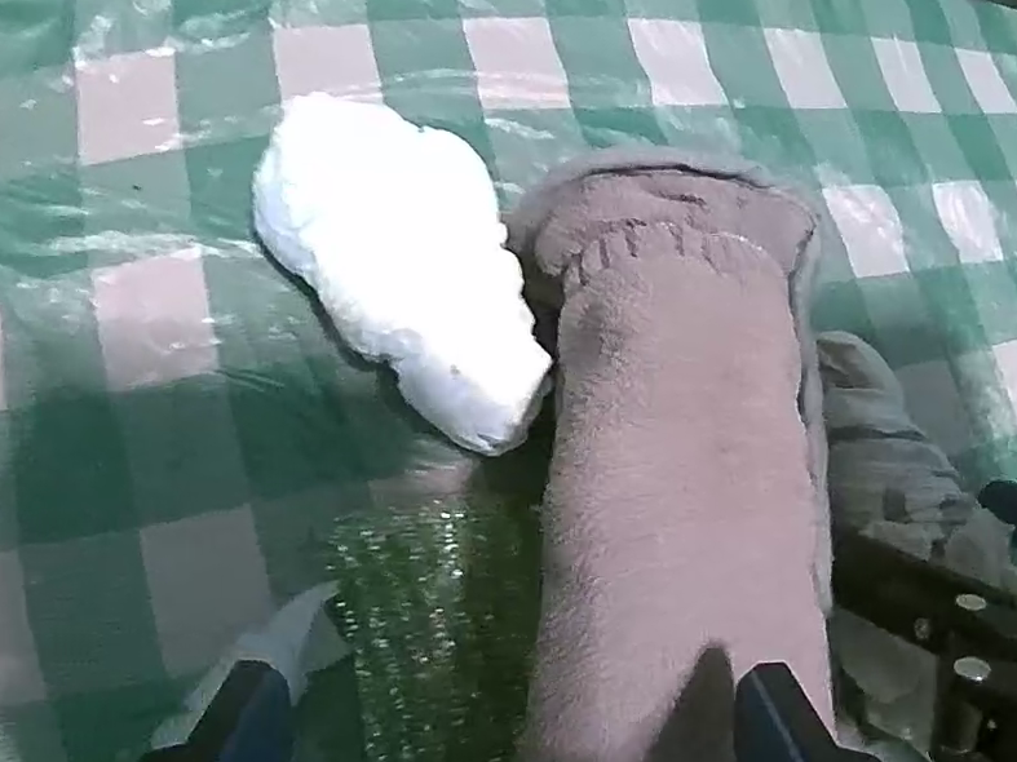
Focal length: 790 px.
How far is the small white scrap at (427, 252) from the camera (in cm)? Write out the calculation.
Real size ~ 4.9 cm
Edges: (337, 329), (495, 195)
Apparent size = sqrt((495 - 337)**2 + (329 - 195)**2) = 207 px
Distance = focal length * real size / apparent size = 790 * 4.9 / 207 = 18.7 cm
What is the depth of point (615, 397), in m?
0.14
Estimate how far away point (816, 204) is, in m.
0.25
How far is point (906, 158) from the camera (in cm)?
27.0
